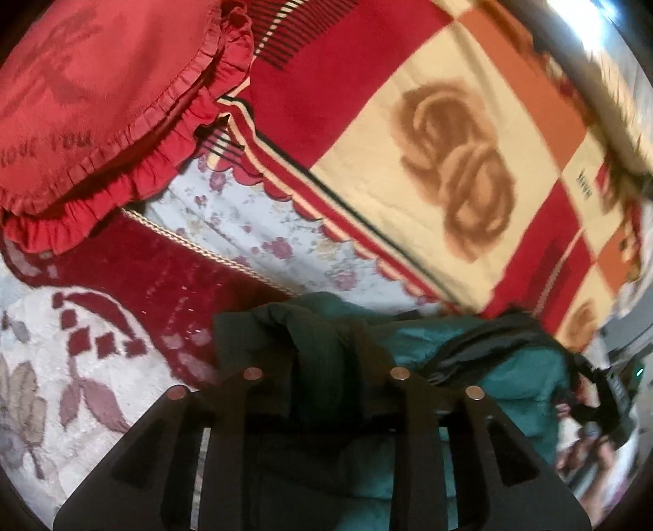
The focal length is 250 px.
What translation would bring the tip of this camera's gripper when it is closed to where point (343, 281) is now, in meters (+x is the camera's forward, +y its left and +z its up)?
(0.140, -0.022, 0.020)

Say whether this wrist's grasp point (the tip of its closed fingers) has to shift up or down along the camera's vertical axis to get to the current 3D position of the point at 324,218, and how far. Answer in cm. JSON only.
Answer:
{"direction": "up", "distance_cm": 8.2}

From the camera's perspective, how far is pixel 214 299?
0.747ft

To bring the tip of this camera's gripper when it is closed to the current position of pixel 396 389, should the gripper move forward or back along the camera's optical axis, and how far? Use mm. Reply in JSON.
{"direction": "back", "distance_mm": 63}

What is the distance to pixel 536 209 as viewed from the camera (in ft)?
0.830

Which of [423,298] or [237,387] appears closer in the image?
[237,387]

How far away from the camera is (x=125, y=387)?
13.5cm

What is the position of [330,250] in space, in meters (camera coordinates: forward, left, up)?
(0.254, -0.007, 0.018)

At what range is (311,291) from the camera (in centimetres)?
27.3

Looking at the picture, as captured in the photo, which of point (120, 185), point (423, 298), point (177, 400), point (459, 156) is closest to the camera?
point (177, 400)

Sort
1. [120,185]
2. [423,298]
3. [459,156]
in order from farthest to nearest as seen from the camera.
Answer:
[423,298] > [459,156] > [120,185]

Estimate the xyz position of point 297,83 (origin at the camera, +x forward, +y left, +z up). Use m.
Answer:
(0.190, 0.024, 0.173)

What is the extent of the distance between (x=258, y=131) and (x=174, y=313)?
0.607ft

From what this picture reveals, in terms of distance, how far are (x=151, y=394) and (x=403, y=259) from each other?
269 mm

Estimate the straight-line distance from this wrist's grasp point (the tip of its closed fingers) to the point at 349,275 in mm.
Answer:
143

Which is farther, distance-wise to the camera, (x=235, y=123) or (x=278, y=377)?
(x=235, y=123)

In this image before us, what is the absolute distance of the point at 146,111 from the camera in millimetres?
154

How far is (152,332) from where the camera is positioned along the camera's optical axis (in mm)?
179

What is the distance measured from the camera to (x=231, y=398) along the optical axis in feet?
0.208

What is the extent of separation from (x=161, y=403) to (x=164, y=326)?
162 mm

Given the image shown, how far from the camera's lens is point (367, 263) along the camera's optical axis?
10.30 inches

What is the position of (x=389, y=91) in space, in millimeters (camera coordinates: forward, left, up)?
(205, -68, 181)

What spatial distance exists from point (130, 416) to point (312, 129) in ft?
0.947

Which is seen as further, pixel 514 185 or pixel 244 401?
pixel 514 185

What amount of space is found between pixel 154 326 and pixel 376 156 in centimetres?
26.3

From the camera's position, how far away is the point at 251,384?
0.228 feet

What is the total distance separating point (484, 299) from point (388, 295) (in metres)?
0.138
